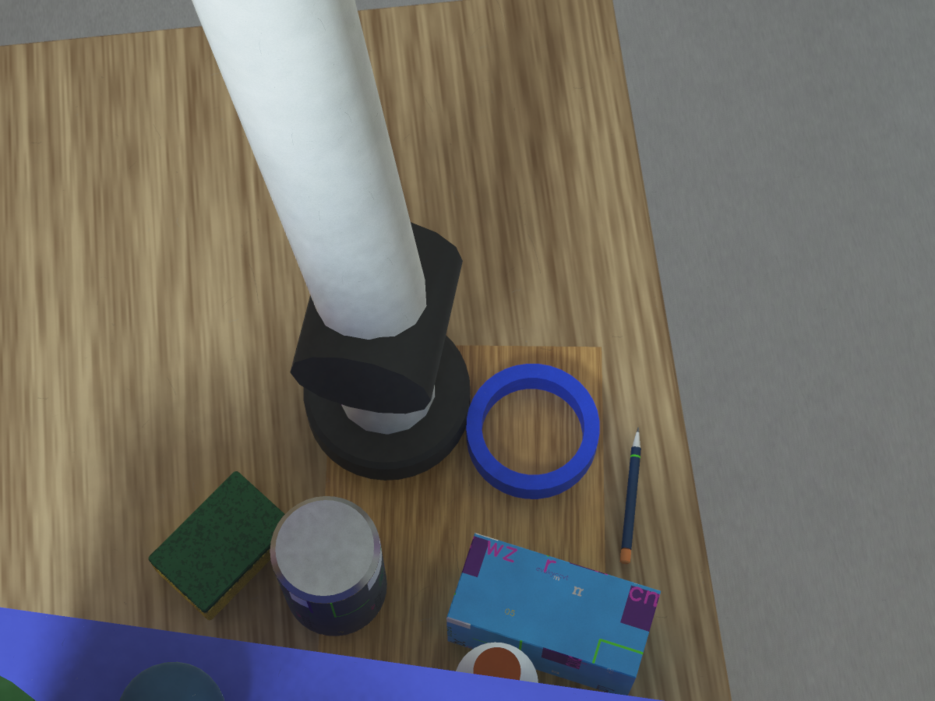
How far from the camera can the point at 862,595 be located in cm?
204.1

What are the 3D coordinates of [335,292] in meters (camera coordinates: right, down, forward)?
(-0.079, -0.035, 1.042)

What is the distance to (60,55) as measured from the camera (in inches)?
56.40

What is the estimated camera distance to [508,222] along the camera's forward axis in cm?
137.6

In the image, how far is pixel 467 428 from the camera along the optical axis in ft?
4.222

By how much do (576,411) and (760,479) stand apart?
83.3cm

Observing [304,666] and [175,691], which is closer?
[175,691]

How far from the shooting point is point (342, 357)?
109.9 centimetres

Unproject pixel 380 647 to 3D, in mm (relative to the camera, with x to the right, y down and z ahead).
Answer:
(-62, 213, 1251)

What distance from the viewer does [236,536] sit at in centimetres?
125.0

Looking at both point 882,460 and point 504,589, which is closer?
point 504,589

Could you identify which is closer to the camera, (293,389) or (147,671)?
(147,671)

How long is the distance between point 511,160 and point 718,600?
823 millimetres

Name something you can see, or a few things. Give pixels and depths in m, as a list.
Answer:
- can [329,565]: 1.161 m
- pen [630,500]: 1.285 m

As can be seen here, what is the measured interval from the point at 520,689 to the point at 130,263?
1.881ft

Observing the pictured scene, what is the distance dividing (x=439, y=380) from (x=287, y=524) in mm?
182

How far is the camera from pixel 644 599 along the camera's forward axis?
1187 mm

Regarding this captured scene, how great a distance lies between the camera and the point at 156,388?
4.348ft
